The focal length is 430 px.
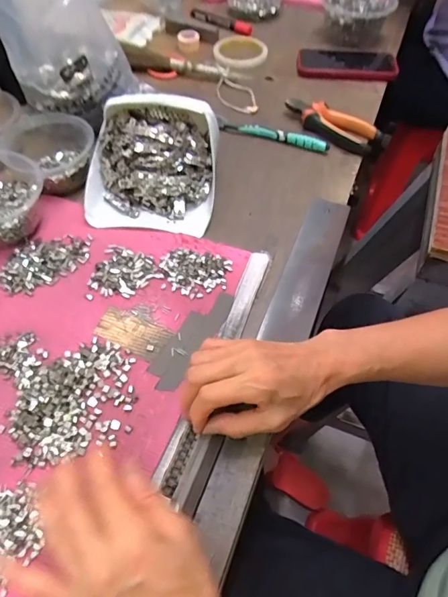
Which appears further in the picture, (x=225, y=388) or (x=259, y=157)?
(x=259, y=157)

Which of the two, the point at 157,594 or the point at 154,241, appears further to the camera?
the point at 154,241

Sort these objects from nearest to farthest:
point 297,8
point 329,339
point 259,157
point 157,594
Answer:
point 157,594, point 329,339, point 259,157, point 297,8

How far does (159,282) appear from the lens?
0.460m

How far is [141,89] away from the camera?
663mm

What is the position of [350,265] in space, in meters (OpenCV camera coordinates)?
(0.299, -0.079, 1.011)

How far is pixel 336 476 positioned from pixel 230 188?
777mm

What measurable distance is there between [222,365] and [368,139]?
1.521 feet

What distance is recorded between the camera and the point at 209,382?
334 mm

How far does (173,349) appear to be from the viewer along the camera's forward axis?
416 millimetres

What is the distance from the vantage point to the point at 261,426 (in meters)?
0.342

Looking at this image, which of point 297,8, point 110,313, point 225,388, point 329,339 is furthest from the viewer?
point 297,8

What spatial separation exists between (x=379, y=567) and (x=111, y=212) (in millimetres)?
527

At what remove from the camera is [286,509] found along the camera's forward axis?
3.175 feet

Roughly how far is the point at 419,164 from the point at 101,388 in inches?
48.88

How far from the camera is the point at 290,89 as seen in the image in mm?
740

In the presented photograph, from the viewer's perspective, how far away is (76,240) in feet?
1.613

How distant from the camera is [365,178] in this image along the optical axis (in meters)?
1.452

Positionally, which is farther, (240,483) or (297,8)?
(297,8)

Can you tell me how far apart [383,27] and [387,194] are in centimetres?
65.2

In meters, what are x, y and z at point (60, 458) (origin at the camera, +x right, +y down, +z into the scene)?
(-0.135, 0.132, 0.352)

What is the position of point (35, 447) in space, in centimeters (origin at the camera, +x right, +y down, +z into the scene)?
(-15.9, 12.5, 35.9)

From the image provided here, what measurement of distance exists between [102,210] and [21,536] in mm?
348
